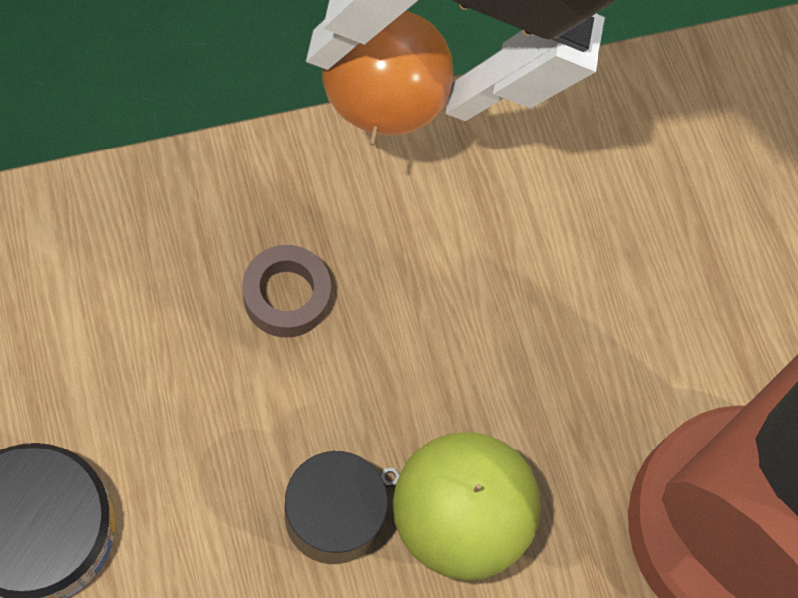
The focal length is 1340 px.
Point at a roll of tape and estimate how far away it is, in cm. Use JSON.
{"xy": [292, 264], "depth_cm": 80.3}
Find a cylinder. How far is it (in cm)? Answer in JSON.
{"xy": [335, 507], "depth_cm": 72.9}
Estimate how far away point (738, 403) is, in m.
0.811
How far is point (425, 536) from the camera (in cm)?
70.7
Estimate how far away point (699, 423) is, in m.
0.768
